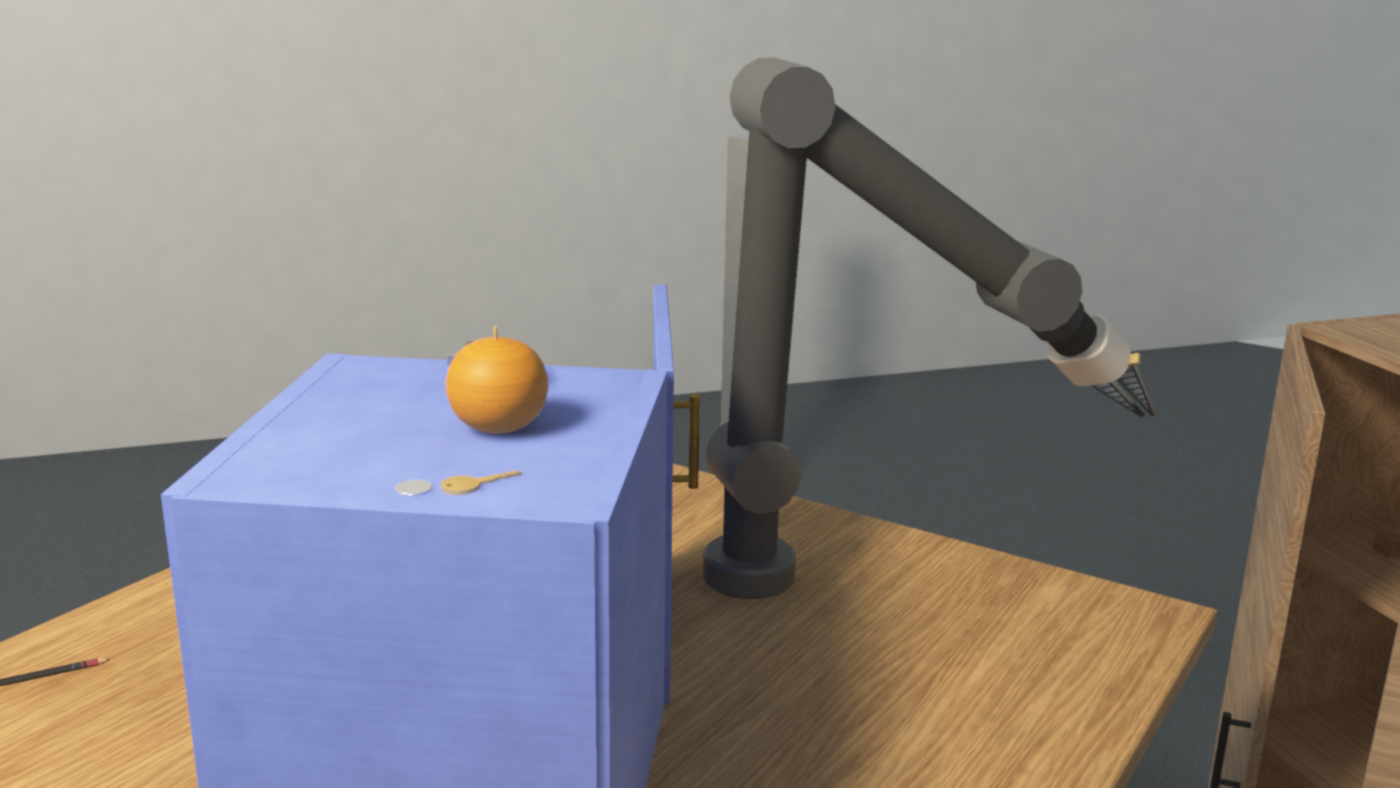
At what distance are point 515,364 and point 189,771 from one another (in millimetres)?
491

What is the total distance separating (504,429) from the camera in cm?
97.6

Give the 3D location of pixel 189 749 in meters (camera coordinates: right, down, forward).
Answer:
(-0.445, 0.310, 1.173)

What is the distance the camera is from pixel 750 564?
144.9 cm

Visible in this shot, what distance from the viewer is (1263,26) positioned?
4664 millimetres

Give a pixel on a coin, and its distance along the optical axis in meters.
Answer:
[413, 488], 0.893 meters

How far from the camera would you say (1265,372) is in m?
4.73

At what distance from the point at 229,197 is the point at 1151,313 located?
319.0cm

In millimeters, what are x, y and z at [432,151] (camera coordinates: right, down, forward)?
(-775, -703, 3900)

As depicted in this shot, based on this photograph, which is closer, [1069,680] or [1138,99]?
[1069,680]

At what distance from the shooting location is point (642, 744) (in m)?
1.10

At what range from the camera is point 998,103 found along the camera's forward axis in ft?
14.55

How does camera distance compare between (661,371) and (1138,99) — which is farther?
(1138,99)

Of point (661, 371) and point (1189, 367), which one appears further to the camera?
point (1189, 367)

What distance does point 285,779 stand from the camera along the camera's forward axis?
943 mm

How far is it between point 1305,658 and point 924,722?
1.13 metres

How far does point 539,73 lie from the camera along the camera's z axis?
3.92 m

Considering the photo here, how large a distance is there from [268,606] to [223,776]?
0.15 m
